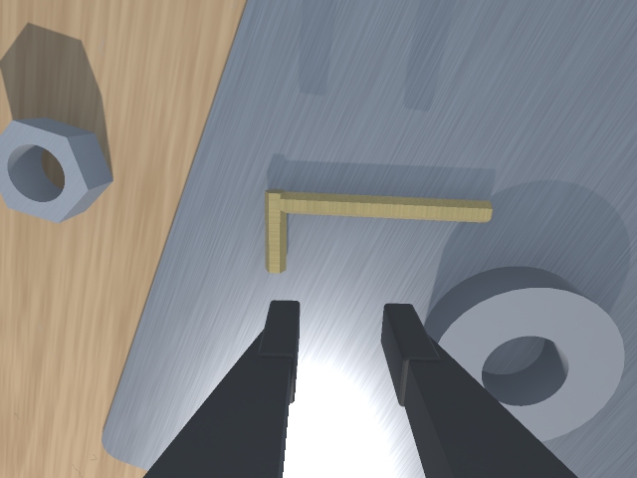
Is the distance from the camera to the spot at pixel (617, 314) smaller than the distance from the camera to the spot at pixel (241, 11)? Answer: no
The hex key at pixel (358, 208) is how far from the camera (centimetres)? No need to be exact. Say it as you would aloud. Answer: fifteen centimetres
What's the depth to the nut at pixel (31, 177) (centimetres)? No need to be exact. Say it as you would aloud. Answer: fifteen centimetres
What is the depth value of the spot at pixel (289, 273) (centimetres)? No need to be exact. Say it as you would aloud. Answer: seventeen centimetres
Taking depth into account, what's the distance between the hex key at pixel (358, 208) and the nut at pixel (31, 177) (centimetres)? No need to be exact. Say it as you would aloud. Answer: twelve centimetres
